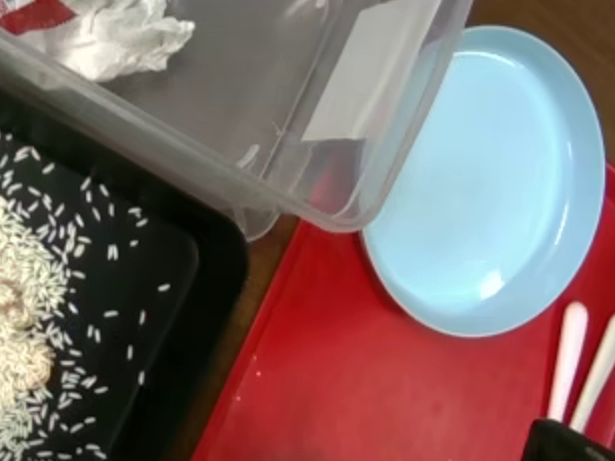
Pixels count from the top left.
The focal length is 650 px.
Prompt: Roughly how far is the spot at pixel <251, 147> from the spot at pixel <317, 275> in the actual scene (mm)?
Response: I'd say 83 millimeters.

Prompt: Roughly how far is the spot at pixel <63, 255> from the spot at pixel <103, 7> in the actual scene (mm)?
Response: I'd say 118 millimeters.

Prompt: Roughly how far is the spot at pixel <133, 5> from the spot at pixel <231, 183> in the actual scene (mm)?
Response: I'd say 102 millimeters.

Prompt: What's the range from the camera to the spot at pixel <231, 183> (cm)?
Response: It's 25.9 centimeters away.

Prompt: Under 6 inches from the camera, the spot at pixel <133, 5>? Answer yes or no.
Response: no

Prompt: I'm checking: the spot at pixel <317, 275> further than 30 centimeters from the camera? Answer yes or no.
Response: yes

